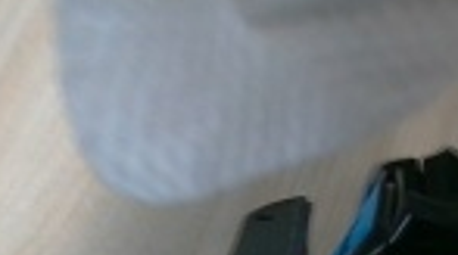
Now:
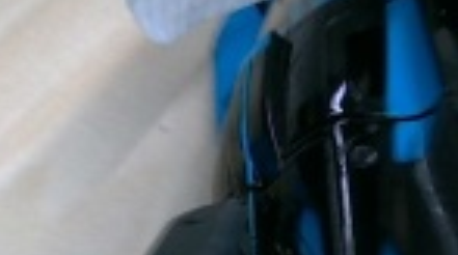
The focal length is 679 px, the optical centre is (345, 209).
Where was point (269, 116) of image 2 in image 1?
moved
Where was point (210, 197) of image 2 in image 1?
out of view
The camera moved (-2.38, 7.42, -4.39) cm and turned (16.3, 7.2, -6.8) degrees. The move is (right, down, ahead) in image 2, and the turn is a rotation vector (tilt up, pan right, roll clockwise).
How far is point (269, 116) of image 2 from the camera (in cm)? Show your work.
Same point in image 1: it moved, so can't triangulate
Depth by eye ≈ 10.3 cm
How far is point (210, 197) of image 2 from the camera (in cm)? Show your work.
Same point in image 1: out of view, so can't triangulate
Depth by eye ≈ 15.7 cm
